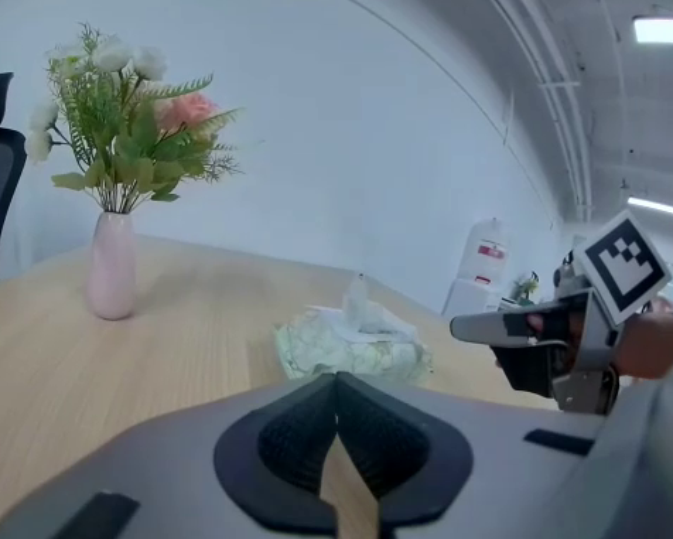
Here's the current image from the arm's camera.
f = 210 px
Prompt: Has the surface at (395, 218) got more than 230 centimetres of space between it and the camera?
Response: no

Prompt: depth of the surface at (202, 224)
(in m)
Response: The camera is 0.671 metres from the surface at (202, 224).

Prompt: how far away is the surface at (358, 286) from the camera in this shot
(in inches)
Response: The surface at (358, 286) sits about 8.2 inches away.

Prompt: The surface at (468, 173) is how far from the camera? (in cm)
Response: Estimated at 125.3 centimetres.

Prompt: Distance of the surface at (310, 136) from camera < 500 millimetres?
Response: no

